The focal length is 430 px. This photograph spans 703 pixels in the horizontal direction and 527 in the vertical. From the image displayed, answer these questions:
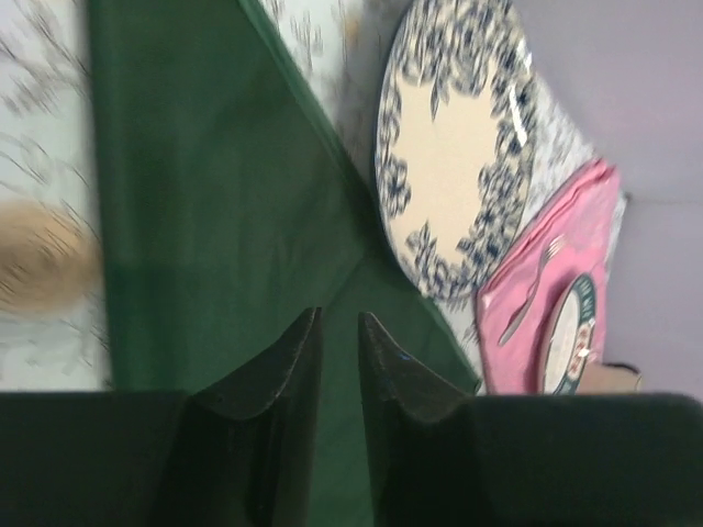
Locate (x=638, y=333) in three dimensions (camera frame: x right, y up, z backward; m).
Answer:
(0.533, -0.118, -0.766)

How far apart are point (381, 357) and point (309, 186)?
146mm

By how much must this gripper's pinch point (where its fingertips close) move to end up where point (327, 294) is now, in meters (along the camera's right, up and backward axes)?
(-0.007, 0.002, -0.102)

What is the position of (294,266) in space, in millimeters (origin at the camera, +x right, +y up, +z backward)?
(-26, 1, -230)

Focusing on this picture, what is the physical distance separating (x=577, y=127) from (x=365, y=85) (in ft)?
1.310

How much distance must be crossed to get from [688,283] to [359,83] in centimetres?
77.5

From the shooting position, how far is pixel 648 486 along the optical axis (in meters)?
0.029

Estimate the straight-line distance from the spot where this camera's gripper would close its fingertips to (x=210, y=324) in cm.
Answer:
7.8

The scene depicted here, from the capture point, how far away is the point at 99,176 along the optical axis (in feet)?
0.510

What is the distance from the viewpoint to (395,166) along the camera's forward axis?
0.264 metres

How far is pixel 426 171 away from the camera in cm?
28.9

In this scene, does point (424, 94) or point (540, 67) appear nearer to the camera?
point (424, 94)

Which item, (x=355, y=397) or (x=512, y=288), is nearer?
(x=355, y=397)

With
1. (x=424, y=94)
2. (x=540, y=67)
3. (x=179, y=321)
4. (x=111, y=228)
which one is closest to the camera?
(x=111, y=228)

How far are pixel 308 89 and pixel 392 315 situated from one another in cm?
16.0

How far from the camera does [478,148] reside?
1.097 ft

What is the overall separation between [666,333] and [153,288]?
2.824 feet

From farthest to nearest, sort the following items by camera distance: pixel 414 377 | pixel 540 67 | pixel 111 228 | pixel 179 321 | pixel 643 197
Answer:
pixel 643 197, pixel 540 67, pixel 179 321, pixel 111 228, pixel 414 377

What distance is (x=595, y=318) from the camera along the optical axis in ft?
2.151

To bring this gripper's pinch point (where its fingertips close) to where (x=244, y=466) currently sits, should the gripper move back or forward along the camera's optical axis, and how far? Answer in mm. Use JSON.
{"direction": "back", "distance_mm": 102}

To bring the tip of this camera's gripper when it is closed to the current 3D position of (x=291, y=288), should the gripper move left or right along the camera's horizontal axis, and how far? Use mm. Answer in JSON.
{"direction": "left", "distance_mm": 26}

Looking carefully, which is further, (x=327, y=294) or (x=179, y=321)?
(x=327, y=294)

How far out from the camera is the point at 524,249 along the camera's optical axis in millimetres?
435

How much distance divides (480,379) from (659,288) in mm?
540

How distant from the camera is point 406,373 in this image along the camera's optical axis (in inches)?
3.51

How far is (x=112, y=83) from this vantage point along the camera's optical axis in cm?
15.3

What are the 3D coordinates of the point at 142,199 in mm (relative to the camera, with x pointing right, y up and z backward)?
(-78, 27, -167)
